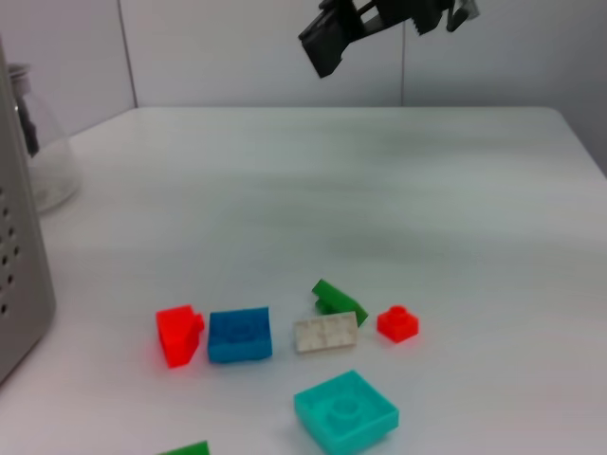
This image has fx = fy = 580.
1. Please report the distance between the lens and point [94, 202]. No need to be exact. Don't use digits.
fifty-one centimetres
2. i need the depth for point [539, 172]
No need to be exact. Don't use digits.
fifty-two centimetres
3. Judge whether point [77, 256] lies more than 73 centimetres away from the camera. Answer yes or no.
no
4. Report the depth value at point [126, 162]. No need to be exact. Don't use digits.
sixty-one centimetres
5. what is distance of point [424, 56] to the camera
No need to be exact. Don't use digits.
seventy-eight centimetres
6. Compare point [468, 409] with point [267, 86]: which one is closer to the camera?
point [468, 409]
